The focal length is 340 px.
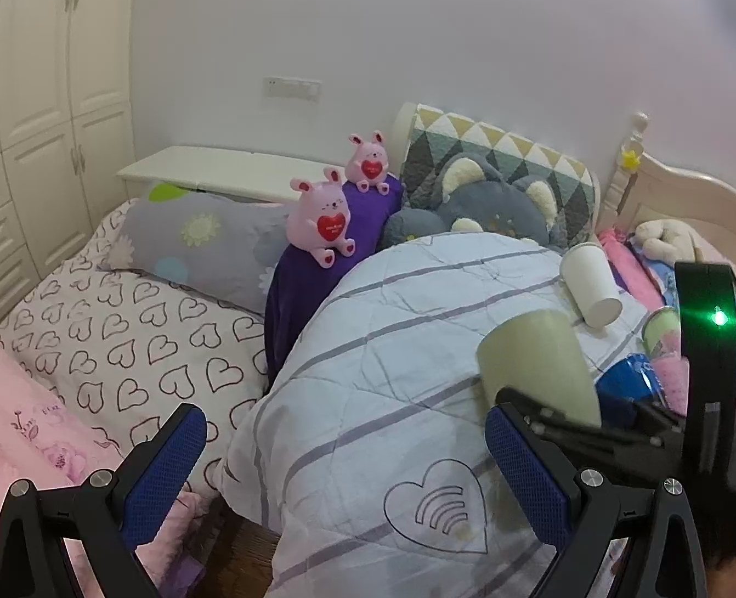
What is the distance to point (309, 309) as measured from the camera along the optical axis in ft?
1.942

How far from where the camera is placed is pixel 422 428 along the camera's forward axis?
0.211m

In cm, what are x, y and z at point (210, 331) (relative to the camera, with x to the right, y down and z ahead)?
(-38.9, 7.9, 77.4)

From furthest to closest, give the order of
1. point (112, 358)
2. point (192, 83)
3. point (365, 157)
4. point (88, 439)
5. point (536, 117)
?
1. point (192, 83)
2. point (536, 117)
3. point (365, 157)
4. point (112, 358)
5. point (88, 439)

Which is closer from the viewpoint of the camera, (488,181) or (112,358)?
(112,358)

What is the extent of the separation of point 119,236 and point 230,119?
2.338ft

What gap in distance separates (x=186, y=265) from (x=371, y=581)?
91.4 cm

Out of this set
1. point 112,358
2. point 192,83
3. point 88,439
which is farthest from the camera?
point 192,83

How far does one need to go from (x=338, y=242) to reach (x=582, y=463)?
0.534 m

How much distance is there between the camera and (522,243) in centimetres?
46.7

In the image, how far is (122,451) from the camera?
0.489m

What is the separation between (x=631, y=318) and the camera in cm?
38.3

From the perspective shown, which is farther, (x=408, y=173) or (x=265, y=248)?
(x=408, y=173)

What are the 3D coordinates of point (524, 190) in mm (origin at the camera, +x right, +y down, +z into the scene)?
(464, -321, 887)

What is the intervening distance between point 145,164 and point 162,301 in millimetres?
762

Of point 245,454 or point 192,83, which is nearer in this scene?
point 245,454

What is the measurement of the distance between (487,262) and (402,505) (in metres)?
0.309

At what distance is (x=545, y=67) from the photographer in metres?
0.835

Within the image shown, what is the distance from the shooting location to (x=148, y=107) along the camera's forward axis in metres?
1.234

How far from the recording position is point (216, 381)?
0.671 meters

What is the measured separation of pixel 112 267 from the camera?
0.862 meters

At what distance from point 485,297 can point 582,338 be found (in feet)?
0.422

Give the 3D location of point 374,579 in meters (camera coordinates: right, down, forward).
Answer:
(0.007, 0.147, 0.133)
